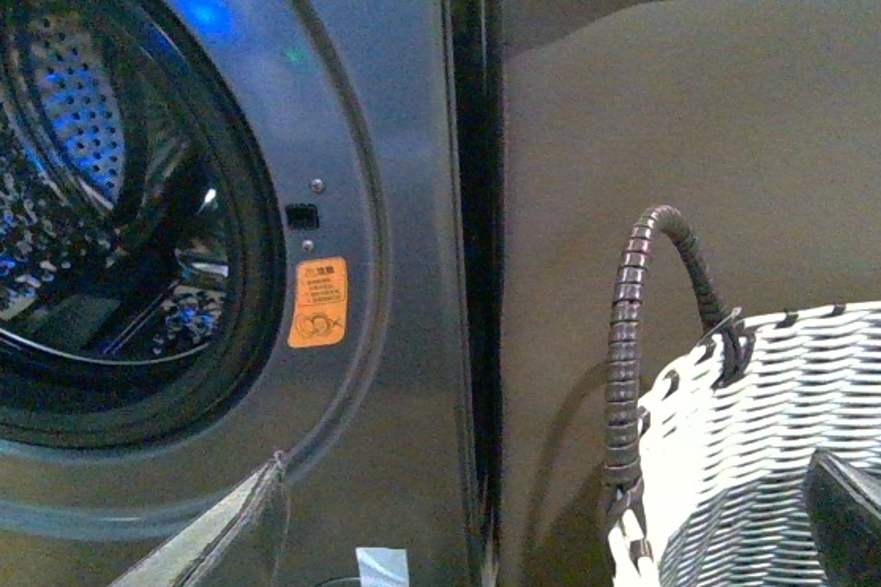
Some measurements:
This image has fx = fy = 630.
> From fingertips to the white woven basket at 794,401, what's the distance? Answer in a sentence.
From the fingertips, the distance to the white woven basket at 794,401 comes to 321 millimetres.
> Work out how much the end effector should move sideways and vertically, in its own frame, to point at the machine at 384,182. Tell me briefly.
Shift 61 millimetres to the left and 34 millimetres down.
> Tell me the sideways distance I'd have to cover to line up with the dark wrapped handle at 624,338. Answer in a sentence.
Measured left/right from the fingertips, the dark wrapped handle at 624,338 sits 42 millimetres to the right.
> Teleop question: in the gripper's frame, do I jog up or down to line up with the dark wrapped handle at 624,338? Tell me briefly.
Go down.
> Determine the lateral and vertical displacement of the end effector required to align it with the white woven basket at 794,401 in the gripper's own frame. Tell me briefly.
Move 177 millimetres to the right and 151 millimetres down.
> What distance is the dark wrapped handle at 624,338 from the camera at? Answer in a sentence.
From the viewpoint of this photo, the dark wrapped handle at 624,338 is 219 millimetres away.
